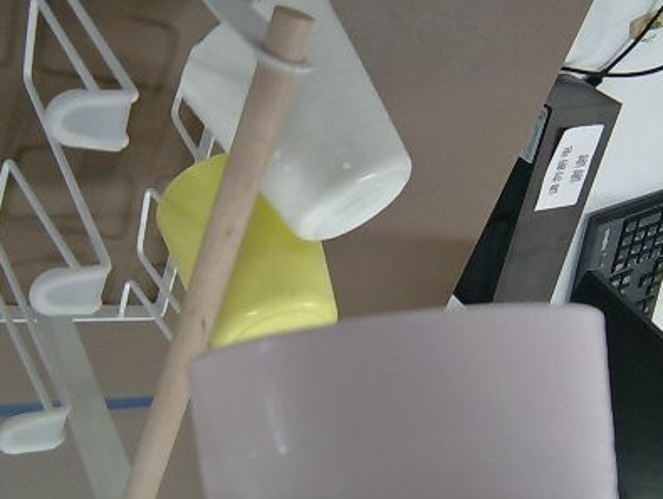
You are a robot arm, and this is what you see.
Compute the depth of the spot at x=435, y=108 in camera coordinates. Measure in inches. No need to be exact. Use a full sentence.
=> The spot at x=435, y=108 has a depth from the camera of 20 inches.
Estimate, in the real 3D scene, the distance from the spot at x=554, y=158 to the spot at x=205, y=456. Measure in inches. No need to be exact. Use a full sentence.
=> The distance separating the spot at x=554, y=158 and the spot at x=205, y=456 is roughly 23 inches.
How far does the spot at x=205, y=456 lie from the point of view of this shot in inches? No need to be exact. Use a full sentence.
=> Along the camera's viewing axis, the spot at x=205, y=456 is 5 inches out.
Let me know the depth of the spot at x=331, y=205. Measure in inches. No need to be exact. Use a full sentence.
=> Measured from the camera, the spot at x=331, y=205 is 12 inches away.
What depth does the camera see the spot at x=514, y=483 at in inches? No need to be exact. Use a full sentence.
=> The spot at x=514, y=483 is at a depth of 4 inches.
